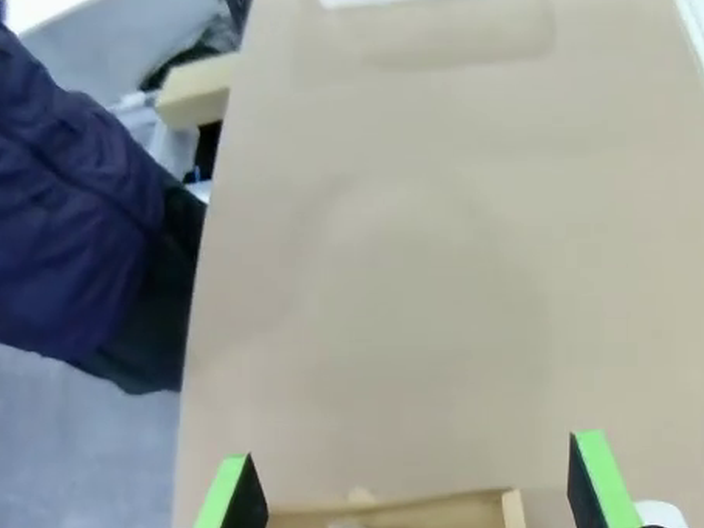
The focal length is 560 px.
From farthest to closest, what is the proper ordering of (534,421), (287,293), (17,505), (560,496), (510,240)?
(17,505), (287,293), (510,240), (534,421), (560,496)

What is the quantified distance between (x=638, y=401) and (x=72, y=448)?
1.839 meters

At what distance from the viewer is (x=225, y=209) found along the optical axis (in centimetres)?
64.2

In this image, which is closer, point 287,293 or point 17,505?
point 287,293

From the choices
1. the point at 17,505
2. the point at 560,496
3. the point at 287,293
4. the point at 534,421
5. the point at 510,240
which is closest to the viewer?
the point at 560,496

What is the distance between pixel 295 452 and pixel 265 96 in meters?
0.439

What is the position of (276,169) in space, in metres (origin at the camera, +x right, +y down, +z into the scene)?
(-0.088, -0.110, 0.646)

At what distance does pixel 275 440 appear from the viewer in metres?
0.517

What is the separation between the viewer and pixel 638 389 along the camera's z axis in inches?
17.72

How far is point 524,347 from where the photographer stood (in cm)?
49.4

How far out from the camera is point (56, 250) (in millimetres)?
585

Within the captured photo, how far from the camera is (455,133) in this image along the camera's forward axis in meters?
0.605

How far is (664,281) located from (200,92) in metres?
1.569

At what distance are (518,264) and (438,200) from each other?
0.109 metres

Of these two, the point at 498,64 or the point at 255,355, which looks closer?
the point at 255,355

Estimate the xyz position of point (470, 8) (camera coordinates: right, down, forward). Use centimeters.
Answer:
(14.9, -34.0, 68.0)

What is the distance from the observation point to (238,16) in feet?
6.271

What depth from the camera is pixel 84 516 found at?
1597mm

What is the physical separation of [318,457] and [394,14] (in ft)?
1.837

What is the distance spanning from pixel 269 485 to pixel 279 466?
21mm

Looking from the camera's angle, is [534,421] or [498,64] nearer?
[534,421]

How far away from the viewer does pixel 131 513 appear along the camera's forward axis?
1.562 metres

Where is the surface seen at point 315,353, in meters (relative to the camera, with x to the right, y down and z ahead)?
(-0.036, 0.087, 0.543)
